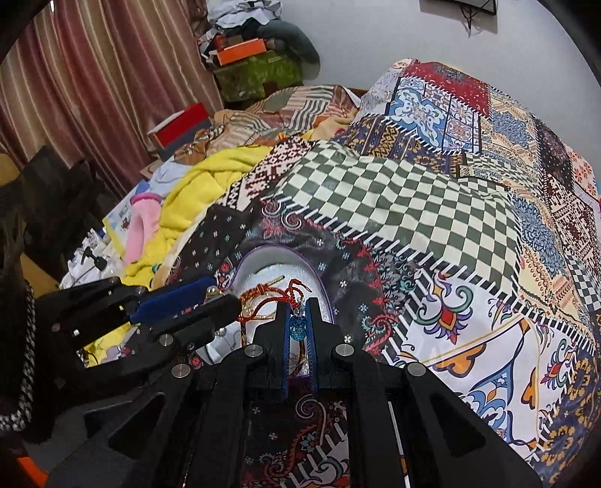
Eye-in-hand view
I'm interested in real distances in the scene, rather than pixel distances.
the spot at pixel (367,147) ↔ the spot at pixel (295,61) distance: 1.38 m
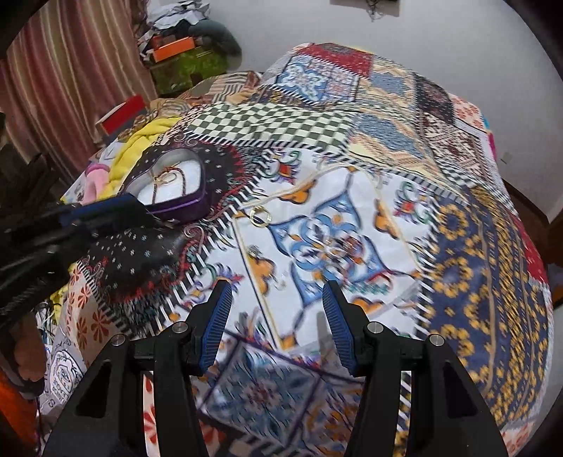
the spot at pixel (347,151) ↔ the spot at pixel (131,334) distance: 0.29 m
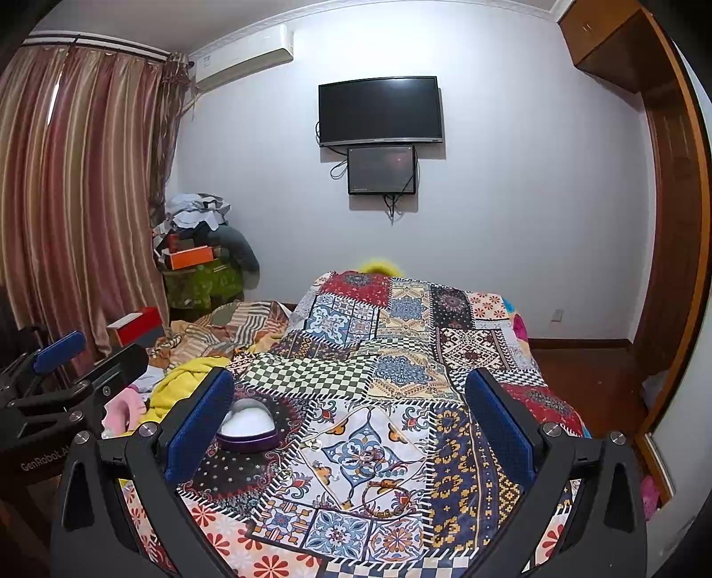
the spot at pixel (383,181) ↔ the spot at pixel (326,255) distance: 0.61 m
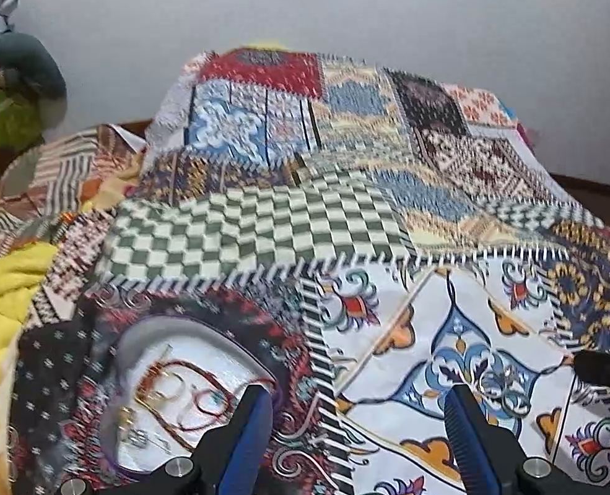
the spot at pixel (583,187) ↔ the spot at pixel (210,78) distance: 2.11 m
